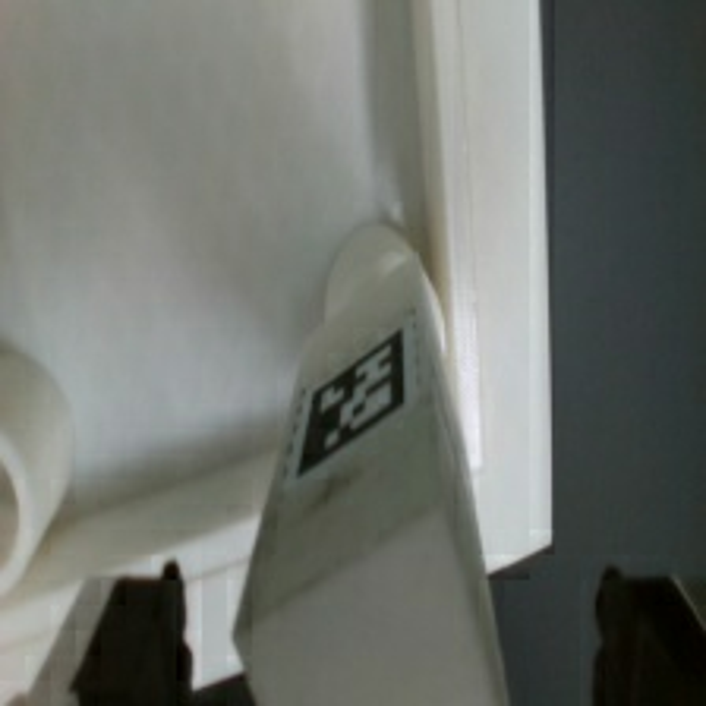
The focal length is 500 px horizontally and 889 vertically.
Report the depth value at the surface at 477,367. Answer: 14.0 cm
Report the depth value at the surface at 288,546. Answer: 7.0 cm
Report the depth value at the surface at 609,118. Answer: 16.1 cm
Report the depth value at the surface at 159,228. Answer: 14.7 cm
Report the depth value at the surface at 427,102. Answer: 13.1 cm
Report the depth value at the surface at 587,606. Answer: 19.5 cm
